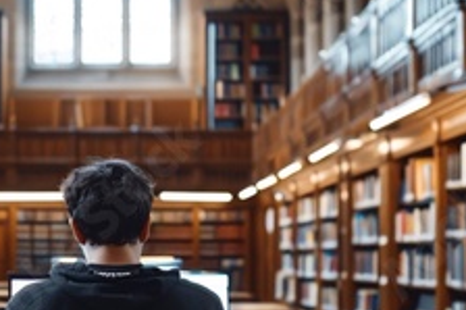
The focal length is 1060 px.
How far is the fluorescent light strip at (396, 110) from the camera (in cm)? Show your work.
Edge pixels: (369, 127), (430, 96)
True span ≈ 44.5 cm
Span in the image = √((430 − 369)² + (127 − 96)²) = 68 px
Distance from the camera = focal length × true span / span in the image = 1060 × 44.5 / 68 = 693.7 cm
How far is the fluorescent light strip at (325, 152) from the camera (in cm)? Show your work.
Edge pixels: (307, 161), (341, 141)
True span ≈ 34.3 cm
Span in the image = √((341 − 307)² + (161 − 141)²) = 39 px
Distance from the camera = focal length × true span / span in the image = 1060 × 34.3 / 39 = 932.3 cm
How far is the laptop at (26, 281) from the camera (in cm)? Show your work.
Edge pixels: (8, 295), (47, 274)
True span ≈ 20.5 cm
Span in the image = √((47 − 8)² + (295 − 274)²) = 44 px
Distance from the camera = focal length × true span / span in the image = 1060 × 20.5 / 44 = 493.9 cm
